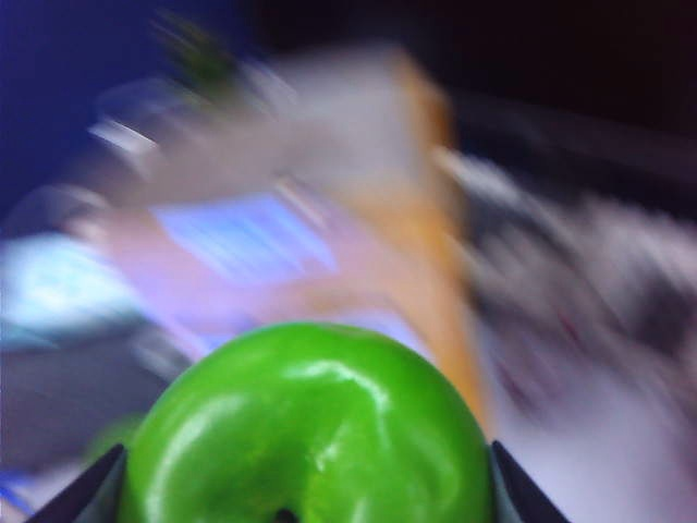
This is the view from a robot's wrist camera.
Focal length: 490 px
The surface at (319,461) nearer to the lens than the surface at (521,231)? Answer yes or no.
yes
Of the surface at (674,211) and the surface at (444,459), which lies nearer to the camera?
surface at (444,459)
Measure how far the surface at (521,231) and the surface at (444,459) are from each other. (Unit: inches) Number only.
16.8
From where this photo was taken, how far away is the surface at (8,43), in inches? Number only.
22.5
The surface at (574,457): less than 40 in from camera? Answer yes or no.
yes
how far away is the surface at (8,43) from the surface at (674,211)
(Unit: inches) Number only.
28.8
